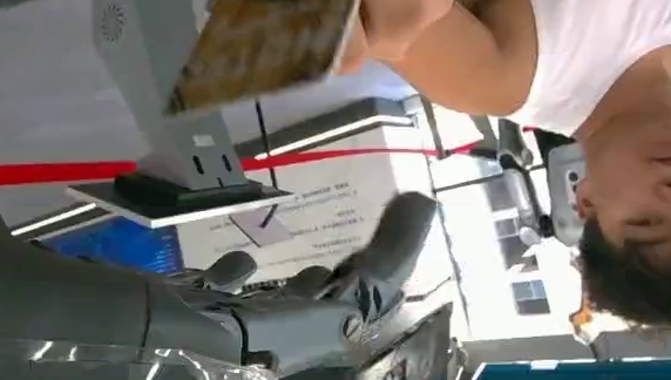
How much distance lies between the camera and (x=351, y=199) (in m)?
5.717

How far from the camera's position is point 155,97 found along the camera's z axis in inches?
45.64

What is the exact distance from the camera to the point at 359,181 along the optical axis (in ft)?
18.563

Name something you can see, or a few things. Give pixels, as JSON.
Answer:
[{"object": "card", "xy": [291, 18]}]

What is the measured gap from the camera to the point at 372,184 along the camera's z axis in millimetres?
5602
